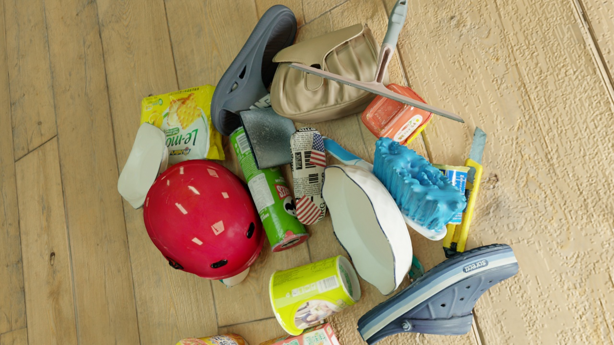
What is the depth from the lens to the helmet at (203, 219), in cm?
80.5
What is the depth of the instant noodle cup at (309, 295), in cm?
72.3
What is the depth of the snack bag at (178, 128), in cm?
94.6
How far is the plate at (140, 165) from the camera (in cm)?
89.7
